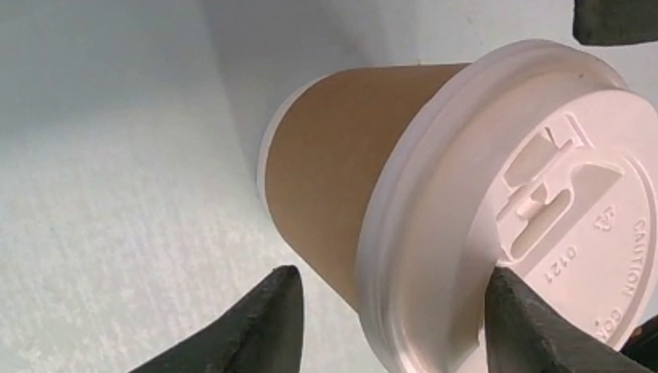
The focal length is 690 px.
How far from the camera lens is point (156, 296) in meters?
0.216

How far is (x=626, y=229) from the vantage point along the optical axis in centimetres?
15.6

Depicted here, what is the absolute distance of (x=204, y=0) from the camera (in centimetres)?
20.2

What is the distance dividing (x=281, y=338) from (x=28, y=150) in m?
0.103

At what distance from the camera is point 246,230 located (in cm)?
22.5

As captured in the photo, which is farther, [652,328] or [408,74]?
[652,328]

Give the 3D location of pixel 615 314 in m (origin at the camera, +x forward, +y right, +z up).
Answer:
(0.163, 0.071, -0.031)

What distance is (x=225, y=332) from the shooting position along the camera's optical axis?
10.7 cm

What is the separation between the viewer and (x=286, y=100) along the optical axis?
0.222 meters

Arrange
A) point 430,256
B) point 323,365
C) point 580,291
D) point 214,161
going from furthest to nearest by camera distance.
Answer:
point 323,365 → point 214,161 → point 580,291 → point 430,256

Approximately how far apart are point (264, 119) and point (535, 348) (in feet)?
0.462

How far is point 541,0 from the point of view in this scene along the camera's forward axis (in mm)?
264

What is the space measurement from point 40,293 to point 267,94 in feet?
0.283

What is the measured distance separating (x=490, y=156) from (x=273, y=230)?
11.2cm

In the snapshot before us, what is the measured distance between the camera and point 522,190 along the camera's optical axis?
0.136 meters

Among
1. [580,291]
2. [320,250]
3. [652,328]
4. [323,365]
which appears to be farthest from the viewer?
[652,328]

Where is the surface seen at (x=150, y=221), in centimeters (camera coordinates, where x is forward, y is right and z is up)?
(20.9, -5.2, -1.0)

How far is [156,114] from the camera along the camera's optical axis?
0.203 meters

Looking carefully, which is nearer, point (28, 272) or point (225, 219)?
point (28, 272)

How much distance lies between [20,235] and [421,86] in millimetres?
115

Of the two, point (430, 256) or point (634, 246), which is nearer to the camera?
point (430, 256)

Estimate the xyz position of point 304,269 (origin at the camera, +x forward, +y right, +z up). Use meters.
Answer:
(0.239, -0.008, -0.028)

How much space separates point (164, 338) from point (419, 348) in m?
0.108
